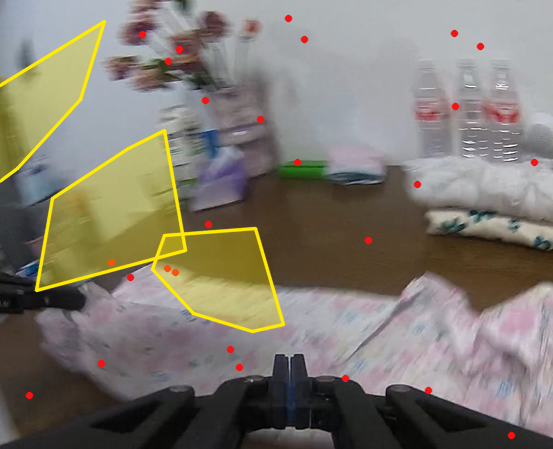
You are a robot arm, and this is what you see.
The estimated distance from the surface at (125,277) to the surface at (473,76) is 703 mm.
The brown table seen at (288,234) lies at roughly 514 mm from the camera.
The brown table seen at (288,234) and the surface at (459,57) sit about 474 mm from each other.
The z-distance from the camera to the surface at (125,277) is 523 mm.
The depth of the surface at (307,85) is 770 mm.
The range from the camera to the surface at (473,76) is 520 mm.
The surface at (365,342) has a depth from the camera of 274 mm.
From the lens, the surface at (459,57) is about 537 mm away.
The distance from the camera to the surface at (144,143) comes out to 1239 mm.
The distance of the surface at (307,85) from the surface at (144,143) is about 740 mm.
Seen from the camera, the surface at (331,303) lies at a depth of 333 mm.
